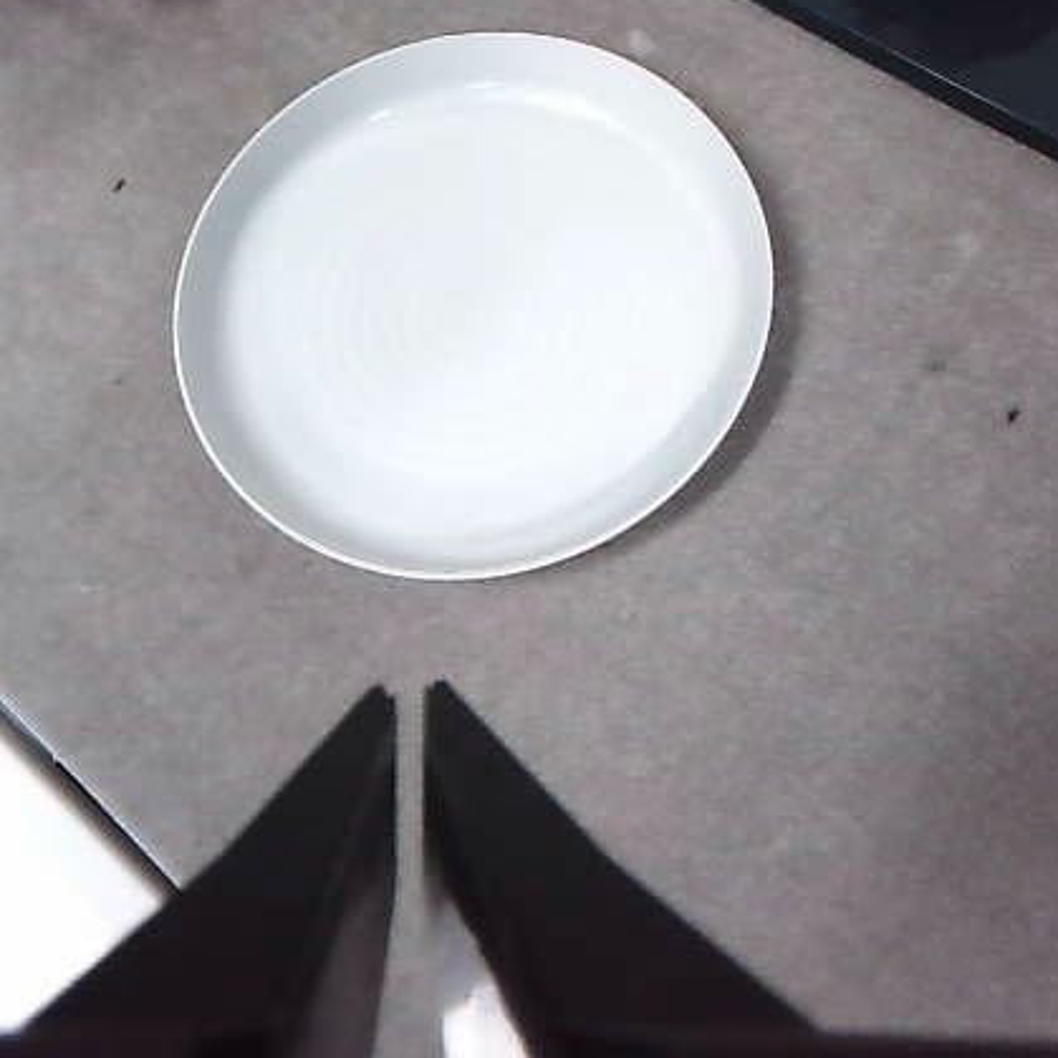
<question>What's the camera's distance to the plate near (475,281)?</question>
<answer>366mm.</answer>
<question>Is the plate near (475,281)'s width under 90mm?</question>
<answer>No.</answer>
